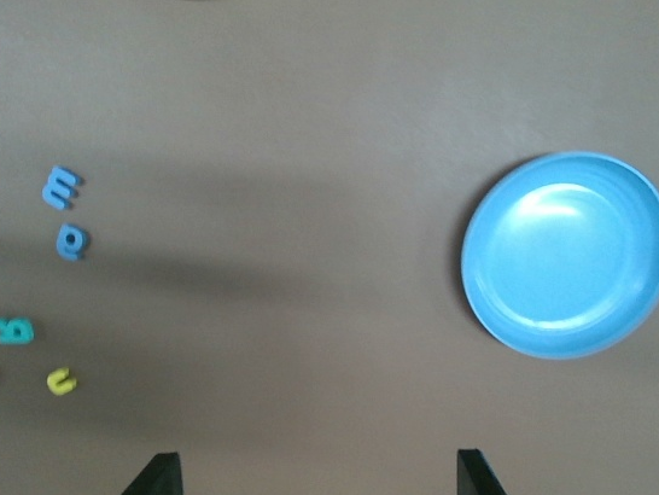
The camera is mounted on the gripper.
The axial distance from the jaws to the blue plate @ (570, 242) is 29cm.
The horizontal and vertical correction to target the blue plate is 22cm right and 7cm up.
